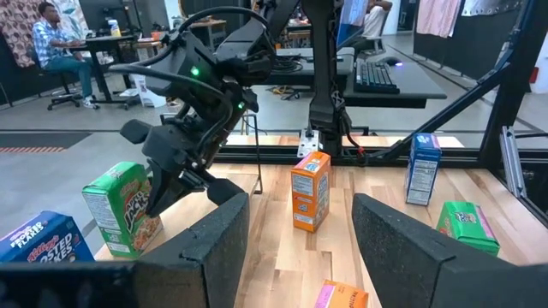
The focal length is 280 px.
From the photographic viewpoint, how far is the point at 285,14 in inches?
16.17

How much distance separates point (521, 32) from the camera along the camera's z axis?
1.681 ft

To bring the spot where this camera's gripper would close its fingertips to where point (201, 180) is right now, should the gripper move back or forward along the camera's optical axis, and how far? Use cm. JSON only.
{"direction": "forward", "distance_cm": 24.9}

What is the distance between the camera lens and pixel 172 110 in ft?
12.731

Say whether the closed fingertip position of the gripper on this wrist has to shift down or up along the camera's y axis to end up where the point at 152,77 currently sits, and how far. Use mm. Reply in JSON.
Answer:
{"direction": "up", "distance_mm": 107}

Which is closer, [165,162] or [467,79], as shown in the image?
[165,162]

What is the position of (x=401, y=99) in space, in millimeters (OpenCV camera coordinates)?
(446, -204, 988)

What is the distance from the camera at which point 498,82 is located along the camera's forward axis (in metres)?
0.554

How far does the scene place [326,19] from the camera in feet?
1.704

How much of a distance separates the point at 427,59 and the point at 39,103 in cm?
701.6

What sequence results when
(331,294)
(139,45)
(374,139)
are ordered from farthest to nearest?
(139,45) > (374,139) > (331,294)

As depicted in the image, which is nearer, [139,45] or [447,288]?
[447,288]

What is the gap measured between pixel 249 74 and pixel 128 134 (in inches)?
7.01

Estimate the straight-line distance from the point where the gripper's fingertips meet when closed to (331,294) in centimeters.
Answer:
21.5

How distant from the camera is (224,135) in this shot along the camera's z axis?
1.220 feet

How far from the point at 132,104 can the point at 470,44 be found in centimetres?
502.8

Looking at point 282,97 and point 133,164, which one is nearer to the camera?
point 133,164

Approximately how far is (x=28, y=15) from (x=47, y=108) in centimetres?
151.9

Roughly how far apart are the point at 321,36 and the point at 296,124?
8.598 ft

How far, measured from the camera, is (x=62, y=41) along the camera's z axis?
3.772 metres

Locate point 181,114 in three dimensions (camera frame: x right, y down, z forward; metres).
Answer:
(-0.122, -0.055, 0.358)

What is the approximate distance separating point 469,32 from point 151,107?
471.5cm

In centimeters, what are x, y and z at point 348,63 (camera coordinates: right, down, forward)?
(29.3, -38.1, 113.3)

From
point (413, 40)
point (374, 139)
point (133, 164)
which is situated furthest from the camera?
point (413, 40)

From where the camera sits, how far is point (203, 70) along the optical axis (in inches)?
12.50

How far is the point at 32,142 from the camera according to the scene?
3113 millimetres

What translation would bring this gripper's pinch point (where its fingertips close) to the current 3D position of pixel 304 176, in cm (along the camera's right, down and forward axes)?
(3.4, 1.3, 33.2)
